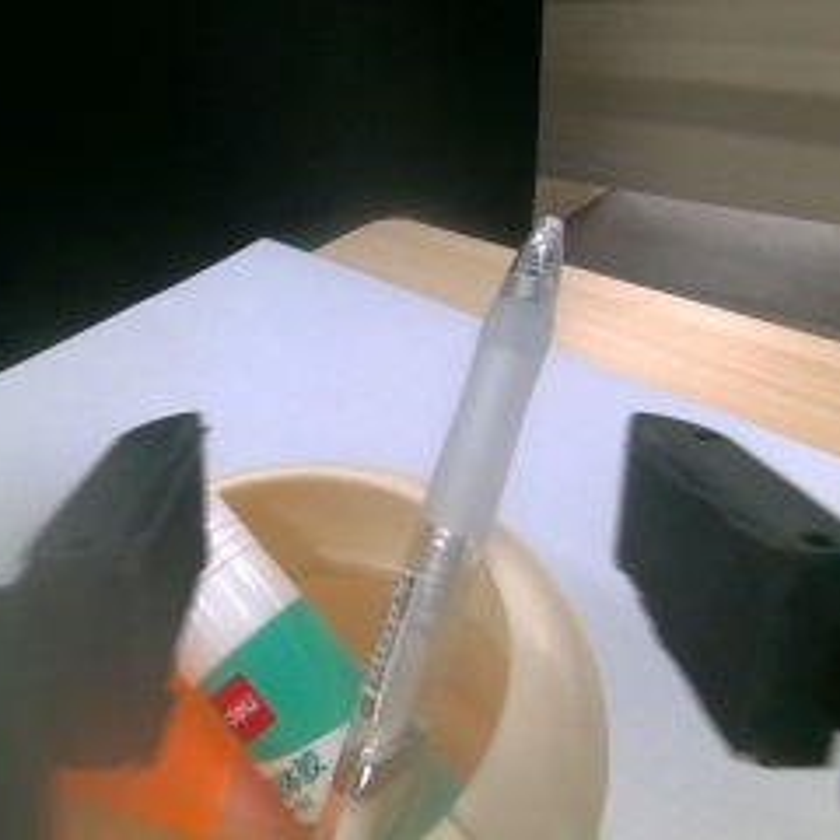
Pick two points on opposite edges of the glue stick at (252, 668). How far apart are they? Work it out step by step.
True size ≈ 2.2 cm
Edges: (212, 701), (316, 618)
Apparent size = sqrt((316 - 212)^2 + (701 - 618)^2) = 133 px
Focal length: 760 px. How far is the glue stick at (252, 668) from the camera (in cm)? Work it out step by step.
Depth = focal length * true size / apparent size = 760 * 2.2 / 133 = 12.6 cm
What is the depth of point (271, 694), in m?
0.13
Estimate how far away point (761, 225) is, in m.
1.76
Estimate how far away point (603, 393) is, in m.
0.31
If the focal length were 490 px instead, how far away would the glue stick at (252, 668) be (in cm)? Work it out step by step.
Depth = focal length * true size / apparent size = 490 * 2.2 / 133 = 8.1 cm
